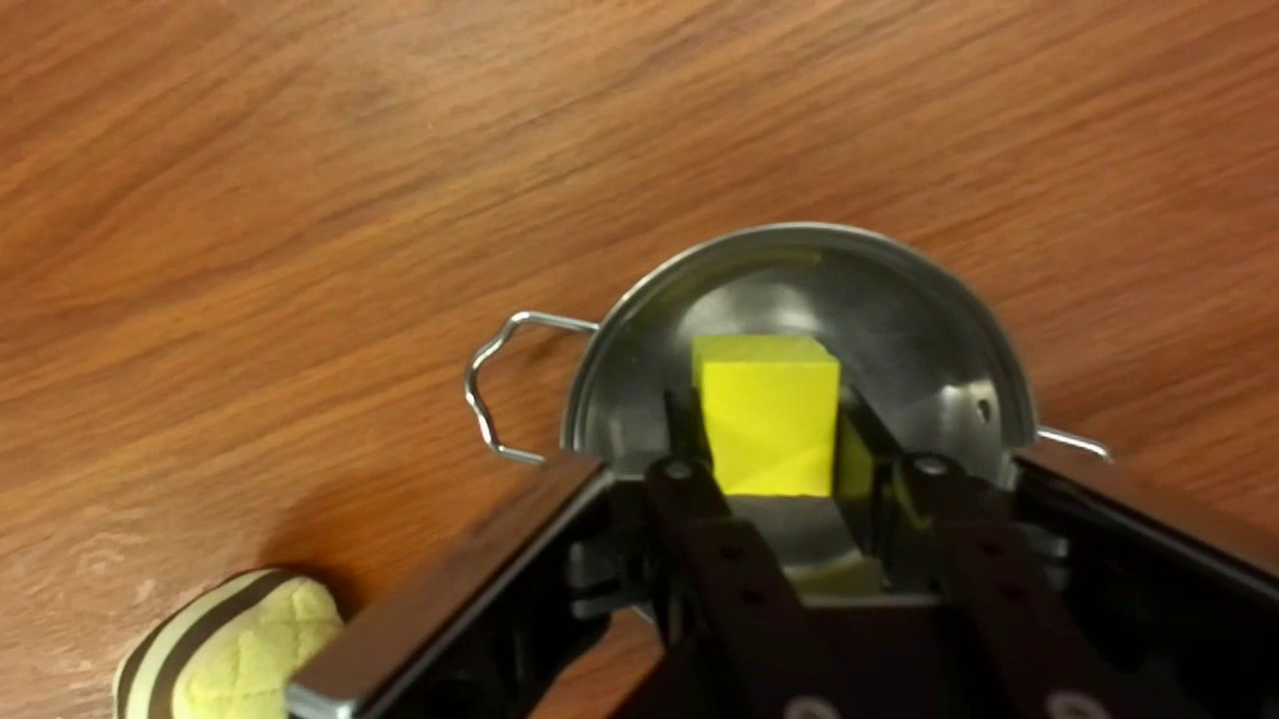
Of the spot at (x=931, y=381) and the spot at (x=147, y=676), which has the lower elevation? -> spot at (x=931, y=381)
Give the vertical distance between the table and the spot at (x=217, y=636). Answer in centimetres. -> 4.1
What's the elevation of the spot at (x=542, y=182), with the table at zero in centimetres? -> 0.0
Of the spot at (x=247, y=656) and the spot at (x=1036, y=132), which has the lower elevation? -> spot at (x=1036, y=132)
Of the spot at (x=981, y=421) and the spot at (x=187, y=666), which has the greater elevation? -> spot at (x=187, y=666)
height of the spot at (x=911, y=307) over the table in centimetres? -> 1.8
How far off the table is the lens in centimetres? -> 19.0
